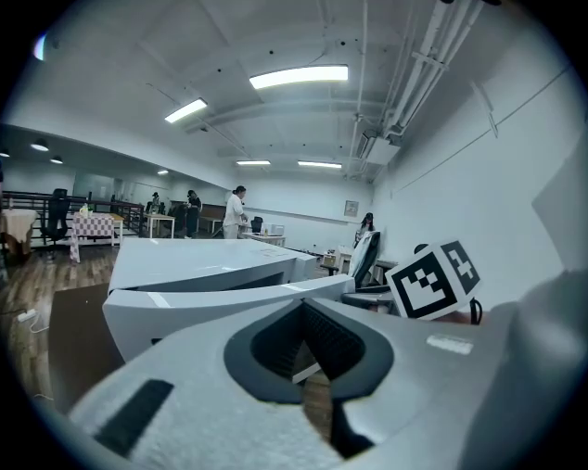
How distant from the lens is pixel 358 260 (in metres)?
1.388

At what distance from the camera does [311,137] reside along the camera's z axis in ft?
10.849

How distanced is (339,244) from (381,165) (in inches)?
117.85

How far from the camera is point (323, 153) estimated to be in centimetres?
386.1

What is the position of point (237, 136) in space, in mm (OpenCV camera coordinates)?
(-1734, -3011, 3620)

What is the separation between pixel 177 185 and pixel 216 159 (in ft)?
8.709

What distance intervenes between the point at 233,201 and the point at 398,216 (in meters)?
3.394

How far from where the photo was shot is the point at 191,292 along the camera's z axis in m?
0.159

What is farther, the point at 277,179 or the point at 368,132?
the point at 277,179

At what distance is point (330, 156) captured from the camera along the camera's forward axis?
382.1 centimetres

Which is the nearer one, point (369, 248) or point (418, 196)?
point (369, 248)

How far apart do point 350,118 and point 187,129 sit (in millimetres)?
4579

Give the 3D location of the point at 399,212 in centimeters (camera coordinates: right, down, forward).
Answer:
(216.3, -45.5, 246.0)

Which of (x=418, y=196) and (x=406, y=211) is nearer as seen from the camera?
(x=418, y=196)

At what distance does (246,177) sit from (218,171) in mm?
1207

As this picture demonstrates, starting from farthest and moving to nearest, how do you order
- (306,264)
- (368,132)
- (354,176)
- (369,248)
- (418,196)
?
(354,176), (368,132), (418,196), (369,248), (306,264)

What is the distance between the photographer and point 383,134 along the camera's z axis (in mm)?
1916

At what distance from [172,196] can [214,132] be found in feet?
13.585

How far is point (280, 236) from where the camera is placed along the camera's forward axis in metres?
3.062

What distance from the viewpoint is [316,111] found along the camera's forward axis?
217.8 cm

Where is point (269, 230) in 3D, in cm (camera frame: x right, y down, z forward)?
(-49.5, -9.3, 279.7)

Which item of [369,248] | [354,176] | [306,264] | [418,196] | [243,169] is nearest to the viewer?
[306,264]

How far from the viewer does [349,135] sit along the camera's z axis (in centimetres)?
287.7
